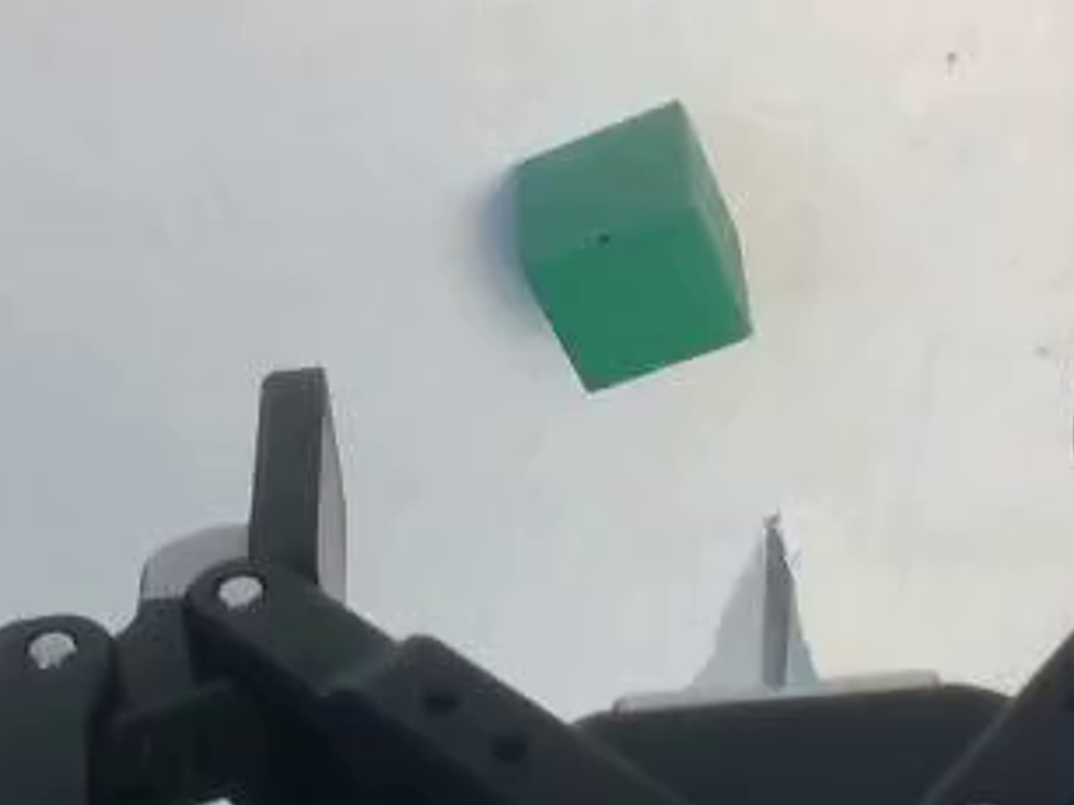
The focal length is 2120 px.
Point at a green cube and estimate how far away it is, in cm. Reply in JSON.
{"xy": [634, 243], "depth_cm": 56.3}
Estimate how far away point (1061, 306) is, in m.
0.64
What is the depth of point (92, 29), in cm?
57.7
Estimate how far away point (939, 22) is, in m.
0.57
